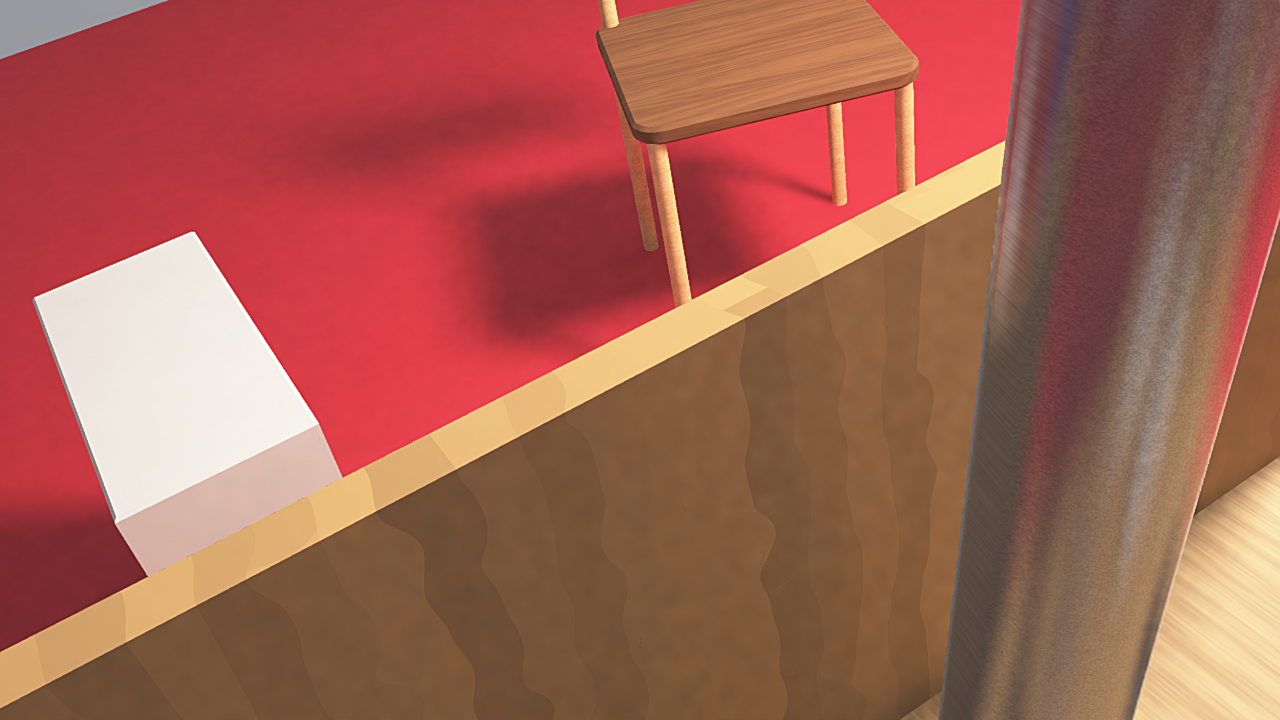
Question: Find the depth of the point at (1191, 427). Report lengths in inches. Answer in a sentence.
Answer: It's roughly 9.2 inches from the lens.

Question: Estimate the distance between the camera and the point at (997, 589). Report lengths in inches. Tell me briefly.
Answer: Approximately 10.8 inches.

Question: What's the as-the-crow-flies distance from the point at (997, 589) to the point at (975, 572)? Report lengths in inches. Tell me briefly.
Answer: Approximately 0.3 inches.

